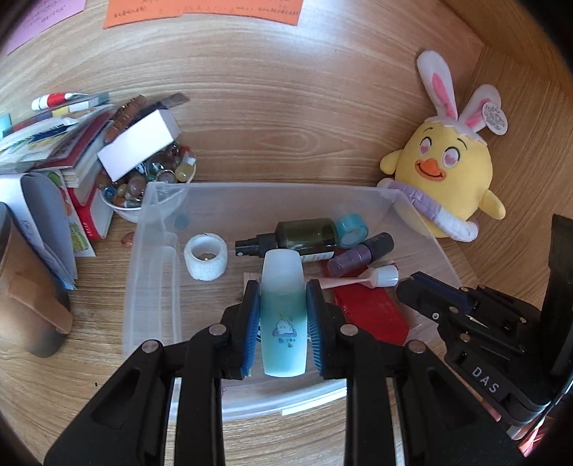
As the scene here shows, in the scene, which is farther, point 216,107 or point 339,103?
point 339,103

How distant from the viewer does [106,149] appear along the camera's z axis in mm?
143

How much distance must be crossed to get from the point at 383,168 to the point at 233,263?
0.278 metres

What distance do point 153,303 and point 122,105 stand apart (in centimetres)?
21.7

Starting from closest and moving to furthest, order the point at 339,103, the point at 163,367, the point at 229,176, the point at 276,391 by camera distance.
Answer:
the point at 163,367
the point at 276,391
the point at 339,103
the point at 229,176

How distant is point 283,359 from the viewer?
9.9 cm

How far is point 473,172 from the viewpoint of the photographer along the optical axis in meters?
0.208

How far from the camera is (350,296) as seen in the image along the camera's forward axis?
0.646 feet

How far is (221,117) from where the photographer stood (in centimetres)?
23.1

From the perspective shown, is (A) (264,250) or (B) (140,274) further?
(A) (264,250)

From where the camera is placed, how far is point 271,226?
8.72 inches

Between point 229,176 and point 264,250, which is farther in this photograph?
point 229,176

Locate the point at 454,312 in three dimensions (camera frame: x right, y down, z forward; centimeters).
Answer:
(10.7, 5.1, 10.7)

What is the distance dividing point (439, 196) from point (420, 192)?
0.028 m

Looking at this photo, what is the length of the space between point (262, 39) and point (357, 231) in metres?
0.235

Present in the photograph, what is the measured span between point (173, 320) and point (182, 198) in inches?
3.98

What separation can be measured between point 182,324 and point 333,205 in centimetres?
18.0

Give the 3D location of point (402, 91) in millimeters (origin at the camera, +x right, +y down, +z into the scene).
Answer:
(171, -206, 250)

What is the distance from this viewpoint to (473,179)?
0.210 metres

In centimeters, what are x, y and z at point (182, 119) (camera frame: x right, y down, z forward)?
(-12.0, -13.1, 21.8)

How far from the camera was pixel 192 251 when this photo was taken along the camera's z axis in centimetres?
18.4

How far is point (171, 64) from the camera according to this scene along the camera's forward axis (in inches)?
6.46

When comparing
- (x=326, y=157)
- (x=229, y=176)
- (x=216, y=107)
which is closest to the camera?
(x=216, y=107)
